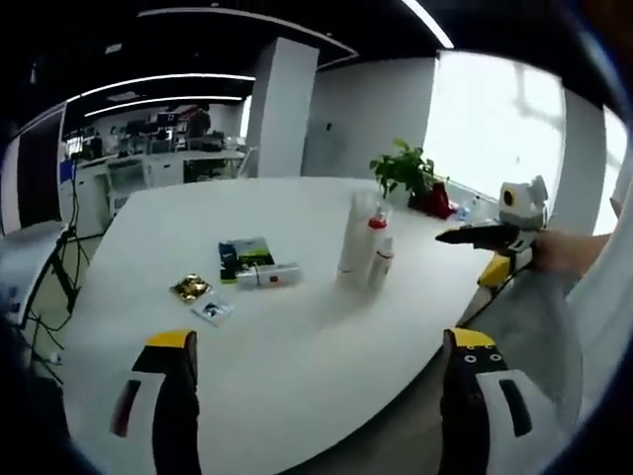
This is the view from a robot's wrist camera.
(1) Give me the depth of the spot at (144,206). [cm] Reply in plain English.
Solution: The distance from the camera to the spot at (144,206) is 60.7 centimetres.
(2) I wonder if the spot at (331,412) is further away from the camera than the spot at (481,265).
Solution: nope
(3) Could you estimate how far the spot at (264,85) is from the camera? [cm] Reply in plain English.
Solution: The spot at (264,85) appears at a camera distance of 233.5 centimetres.
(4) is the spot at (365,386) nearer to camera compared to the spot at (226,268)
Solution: yep
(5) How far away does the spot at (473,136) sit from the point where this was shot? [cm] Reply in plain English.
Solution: The distance from the camera to the spot at (473,136) is 172.9 centimetres.
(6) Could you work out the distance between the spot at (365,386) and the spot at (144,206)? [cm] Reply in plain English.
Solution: A straight line from the spot at (365,386) to the spot at (144,206) would be 90.7 centimetres long.
